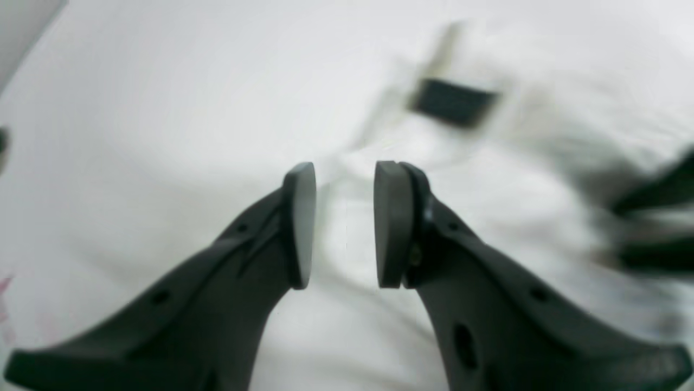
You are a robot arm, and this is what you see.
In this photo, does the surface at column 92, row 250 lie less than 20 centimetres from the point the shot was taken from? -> no
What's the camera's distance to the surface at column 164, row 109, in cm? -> 29.5
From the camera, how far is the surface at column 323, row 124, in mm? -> 240
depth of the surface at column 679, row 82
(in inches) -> 6.7
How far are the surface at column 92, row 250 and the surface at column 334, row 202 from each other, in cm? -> 25.9
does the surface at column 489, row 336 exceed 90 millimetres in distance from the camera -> no
